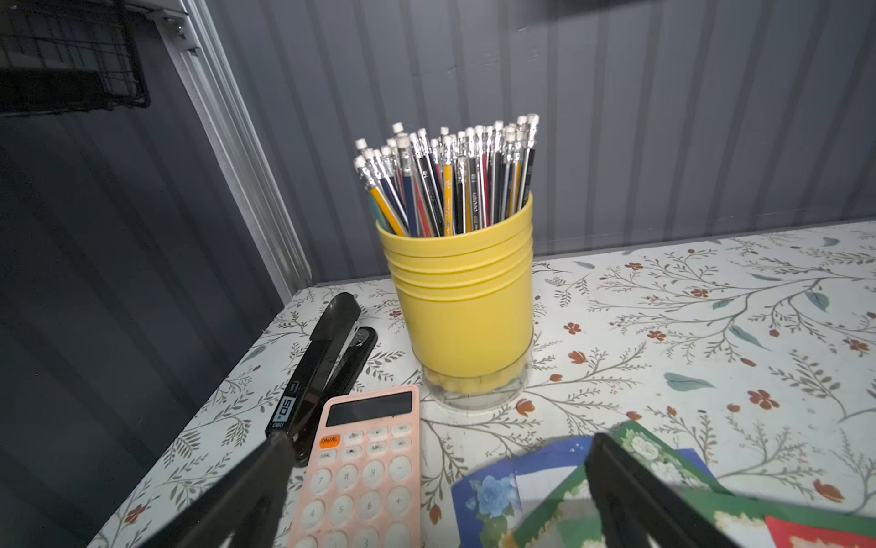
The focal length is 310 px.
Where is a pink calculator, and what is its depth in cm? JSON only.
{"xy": [365, 470], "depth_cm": 22.1}
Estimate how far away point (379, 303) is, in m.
0.425
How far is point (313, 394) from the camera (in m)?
0.265
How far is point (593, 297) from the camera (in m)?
0.356
